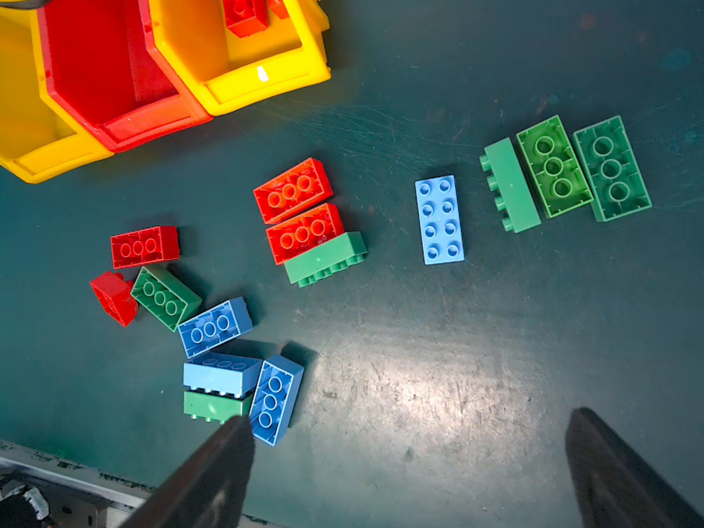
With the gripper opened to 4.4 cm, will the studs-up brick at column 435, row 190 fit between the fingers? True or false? true
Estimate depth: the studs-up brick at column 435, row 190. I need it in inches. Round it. That's 11 in.
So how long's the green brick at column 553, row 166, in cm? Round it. I'd put the green brick at column 553, row 166 at 7 cm.
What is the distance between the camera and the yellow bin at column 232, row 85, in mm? It's roughly 310 mm from the lens.
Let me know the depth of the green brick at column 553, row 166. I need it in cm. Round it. It's 27 cm away.
